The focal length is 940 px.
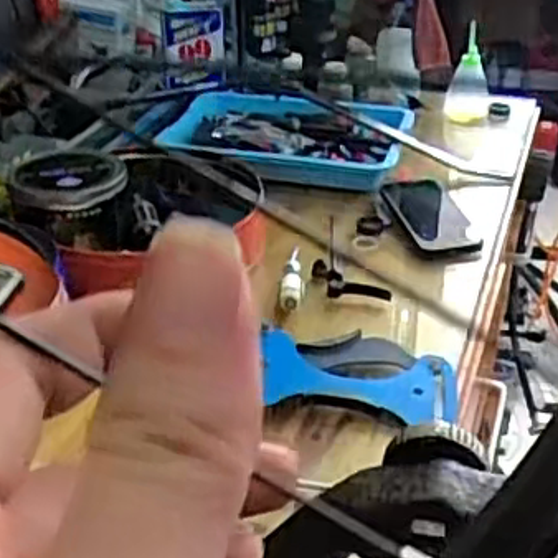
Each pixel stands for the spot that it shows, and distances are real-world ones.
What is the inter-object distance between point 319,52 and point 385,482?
1.25 meters

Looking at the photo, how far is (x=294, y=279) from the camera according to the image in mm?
991

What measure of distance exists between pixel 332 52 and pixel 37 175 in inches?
22.75

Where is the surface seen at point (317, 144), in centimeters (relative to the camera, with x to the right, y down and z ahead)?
(5.2, -17.8, 124.3)

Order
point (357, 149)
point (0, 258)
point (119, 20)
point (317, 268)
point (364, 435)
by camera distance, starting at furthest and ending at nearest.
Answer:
1. point (119, 20)
2. point (357, 149)
3. point (317, 268)
4. point (0, 258)
5. point (364, 435)

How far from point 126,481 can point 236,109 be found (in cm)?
122.3

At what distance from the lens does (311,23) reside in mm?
1423

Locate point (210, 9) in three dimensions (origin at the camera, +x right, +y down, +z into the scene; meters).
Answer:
(-0.094, -0.373, 1.300)

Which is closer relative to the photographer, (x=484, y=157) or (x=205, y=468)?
(x=205, y=468)

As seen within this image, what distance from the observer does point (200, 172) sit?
116.3 centimetres

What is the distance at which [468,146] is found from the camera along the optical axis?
1.43 m

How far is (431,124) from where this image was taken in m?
1.43

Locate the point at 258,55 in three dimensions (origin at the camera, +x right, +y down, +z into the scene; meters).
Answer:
(-0.030, -0.327, 1.376)

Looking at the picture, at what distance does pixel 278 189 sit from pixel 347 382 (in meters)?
0.40

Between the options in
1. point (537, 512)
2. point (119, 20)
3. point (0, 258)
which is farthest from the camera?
point (119, 20)

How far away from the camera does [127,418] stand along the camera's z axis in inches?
4.74

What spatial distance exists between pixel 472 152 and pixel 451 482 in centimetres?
124.3

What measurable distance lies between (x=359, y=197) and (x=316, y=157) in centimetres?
8.6

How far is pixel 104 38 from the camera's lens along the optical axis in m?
1.34

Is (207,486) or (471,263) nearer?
(207,486)

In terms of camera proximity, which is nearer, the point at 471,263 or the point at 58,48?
the point at 471,263

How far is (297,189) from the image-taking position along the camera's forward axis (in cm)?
118.0

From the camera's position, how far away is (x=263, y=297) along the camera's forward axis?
1.10 m
